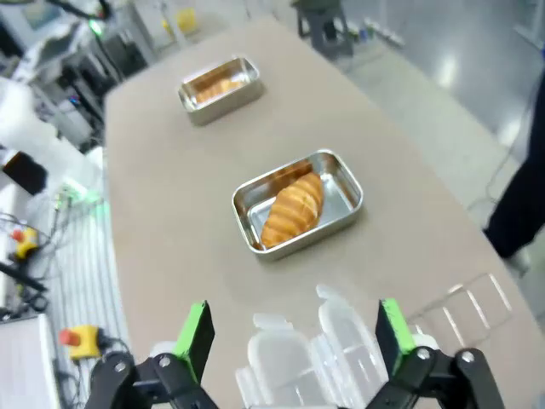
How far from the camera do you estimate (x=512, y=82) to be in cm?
163.7

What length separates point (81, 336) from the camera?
0.559 metres

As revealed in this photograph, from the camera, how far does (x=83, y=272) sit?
718 mm

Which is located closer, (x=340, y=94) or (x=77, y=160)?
(x=340, y=94)

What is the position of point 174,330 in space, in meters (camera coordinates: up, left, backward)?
(-0.187, 0.157, -0.449)

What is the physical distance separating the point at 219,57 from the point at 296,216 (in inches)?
23.08

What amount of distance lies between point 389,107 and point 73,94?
7.566ft

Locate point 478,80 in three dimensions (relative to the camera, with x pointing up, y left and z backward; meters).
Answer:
(0.940, -1.462, -1.711)

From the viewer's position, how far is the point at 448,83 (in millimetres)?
1750

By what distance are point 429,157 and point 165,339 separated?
1.583 meters

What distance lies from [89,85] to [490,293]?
2.487 metres

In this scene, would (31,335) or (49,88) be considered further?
(49,88)

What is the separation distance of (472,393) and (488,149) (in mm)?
1879

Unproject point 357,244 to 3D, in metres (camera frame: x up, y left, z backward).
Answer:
(-0.049, -0.128, -0.453)

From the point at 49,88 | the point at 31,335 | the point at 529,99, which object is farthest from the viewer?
the point at 49,88

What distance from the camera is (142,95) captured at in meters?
0.794

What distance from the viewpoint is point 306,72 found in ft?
2.196

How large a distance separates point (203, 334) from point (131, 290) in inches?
17.70

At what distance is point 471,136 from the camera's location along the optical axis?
5.013ft

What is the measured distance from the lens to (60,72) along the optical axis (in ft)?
5.734

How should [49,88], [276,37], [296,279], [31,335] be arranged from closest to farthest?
1. [296,279]
2. [31,335]
3. [276,37]
4. [49,88]

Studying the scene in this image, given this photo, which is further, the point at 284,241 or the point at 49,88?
the point at 49,88

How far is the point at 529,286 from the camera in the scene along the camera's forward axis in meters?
1.050
